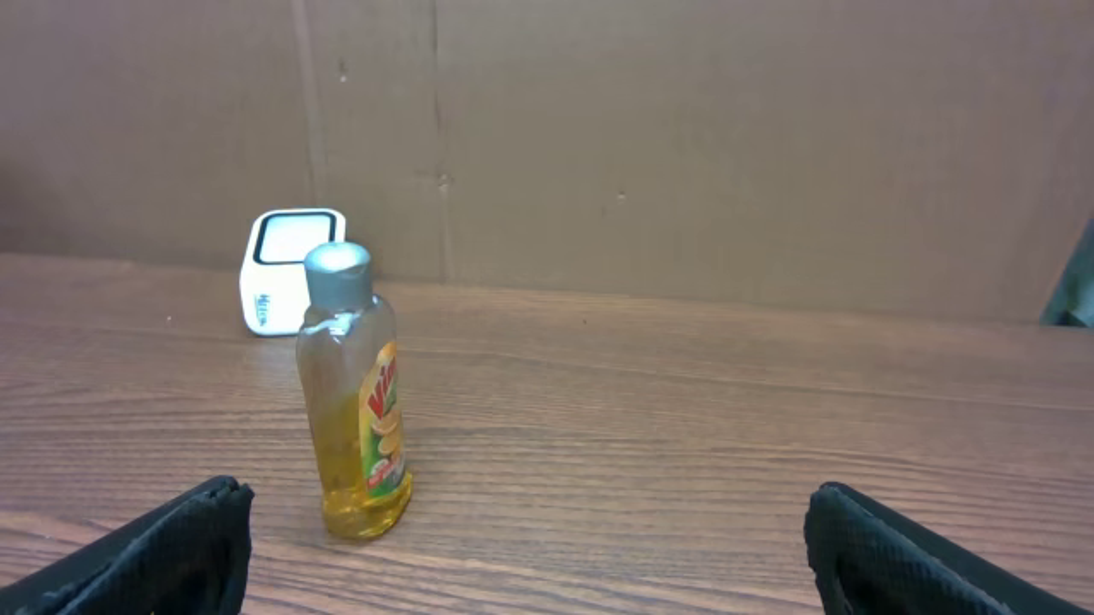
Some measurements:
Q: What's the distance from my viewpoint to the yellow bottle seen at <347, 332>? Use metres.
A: 0.271 metres
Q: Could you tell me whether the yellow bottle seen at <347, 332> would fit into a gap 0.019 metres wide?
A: No
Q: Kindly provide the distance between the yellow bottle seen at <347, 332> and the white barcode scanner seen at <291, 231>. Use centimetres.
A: 32.7 centimetres
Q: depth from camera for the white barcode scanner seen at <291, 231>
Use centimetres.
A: 54.7 centimetres
